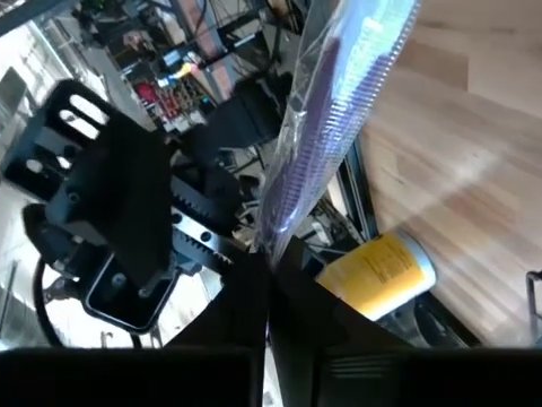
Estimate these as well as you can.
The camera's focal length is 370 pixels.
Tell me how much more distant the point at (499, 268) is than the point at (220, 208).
roughly 20.7 centimetres

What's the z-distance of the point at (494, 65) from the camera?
roughly 27.7 centimetres

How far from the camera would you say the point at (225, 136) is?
roughly 46.7 centimetres

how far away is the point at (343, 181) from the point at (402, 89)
roughly 29.6 centimetres

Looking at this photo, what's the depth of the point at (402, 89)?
roughly 39.7 centimetres

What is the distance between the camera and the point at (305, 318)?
roughly 7.1 centimetres

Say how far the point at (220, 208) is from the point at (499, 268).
roughly 35.3 centimetres

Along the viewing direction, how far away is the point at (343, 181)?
roughly 68.2 centimetres

